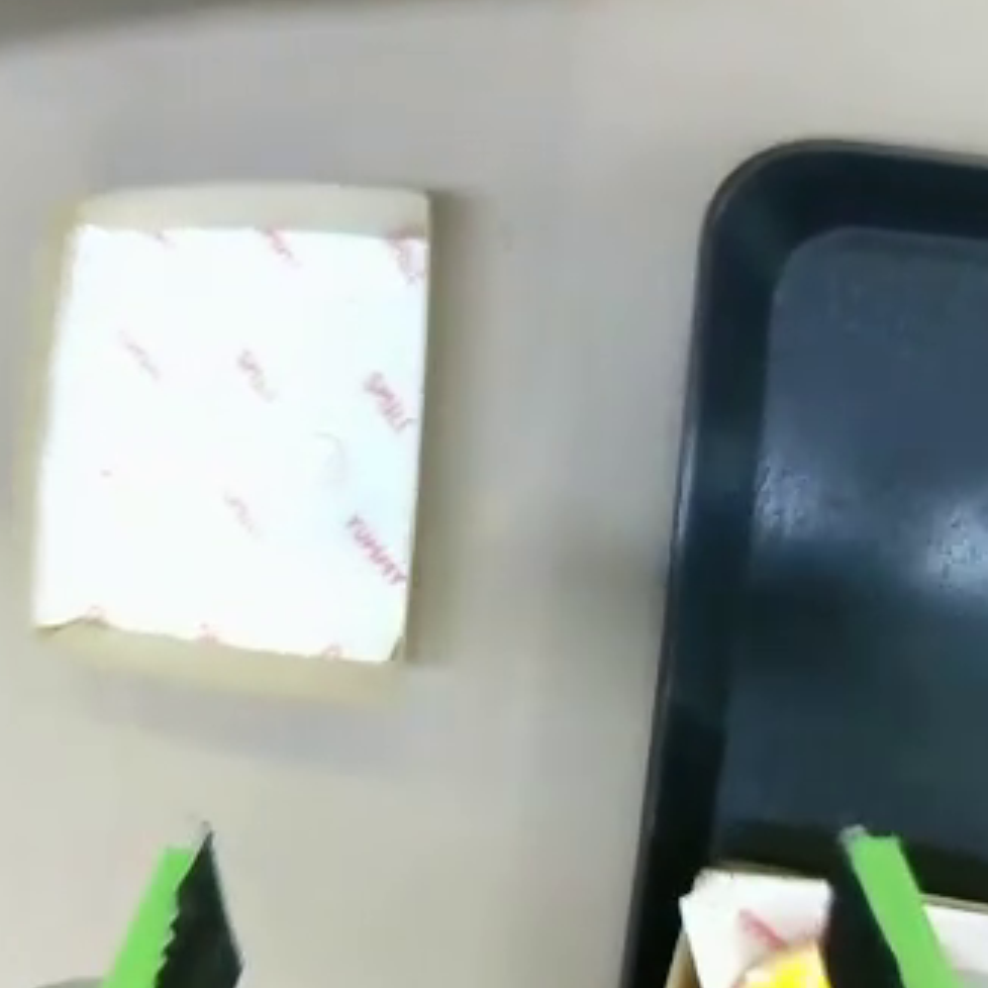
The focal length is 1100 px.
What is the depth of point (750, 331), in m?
0.285
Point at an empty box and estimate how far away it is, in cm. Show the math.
Pixel: (234, 428)
Edges: (207, 682), (238, 183)
Apparent size = √((238 − 207)² + (682 − 183)²) = 500 px
Physical size ≈ 16.4 cm
Distance from the camera = focal length × physical size ÷ apparent size = 1100 × 16.4 ÷ 500 = 36.1 cm
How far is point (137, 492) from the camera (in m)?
0.349
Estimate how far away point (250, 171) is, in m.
0.328
